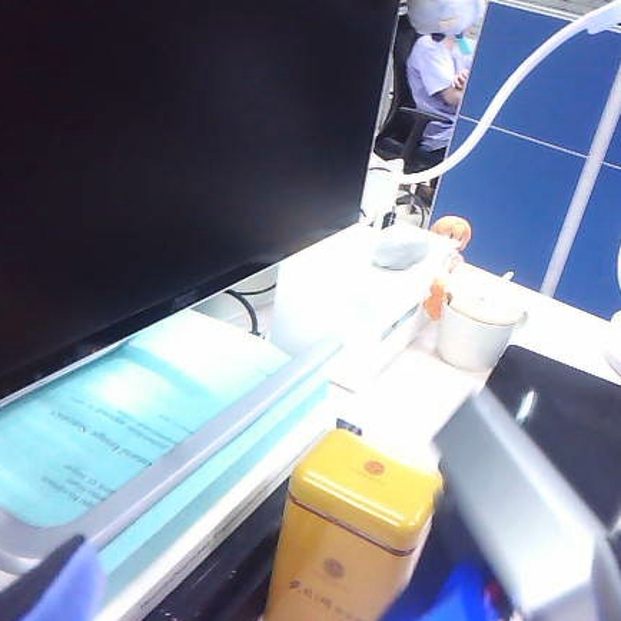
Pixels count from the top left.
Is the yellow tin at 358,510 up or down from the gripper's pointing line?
down
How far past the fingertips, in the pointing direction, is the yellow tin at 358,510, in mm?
198
